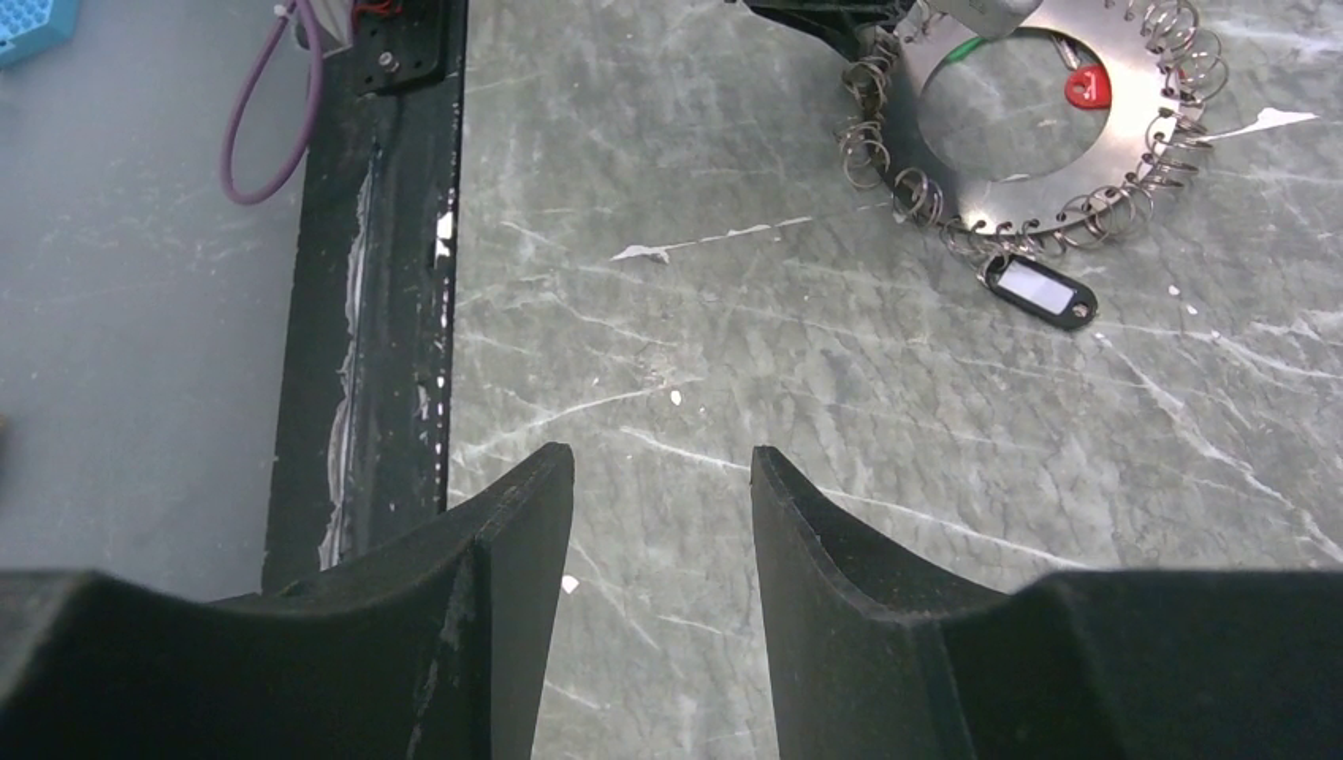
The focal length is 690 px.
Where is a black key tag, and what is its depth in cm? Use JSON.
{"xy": [1042, 292], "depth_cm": 30.6}
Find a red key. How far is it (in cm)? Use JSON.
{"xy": [1088, 83], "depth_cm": 32.9}
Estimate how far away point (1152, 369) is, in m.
0.29
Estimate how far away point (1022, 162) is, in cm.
32.9
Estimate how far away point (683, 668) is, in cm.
31.4
